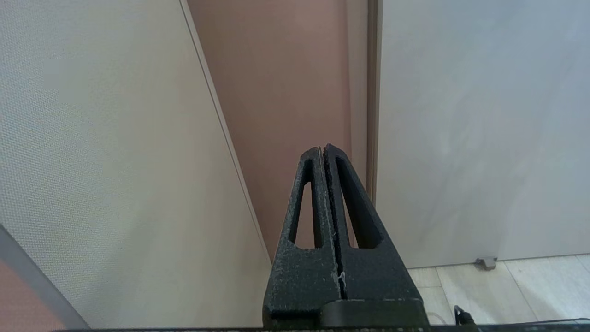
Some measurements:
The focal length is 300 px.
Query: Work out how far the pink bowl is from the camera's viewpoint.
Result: This photo doesn't show any pink bowl.
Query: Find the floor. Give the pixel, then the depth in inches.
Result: x=497, y=290, 30in
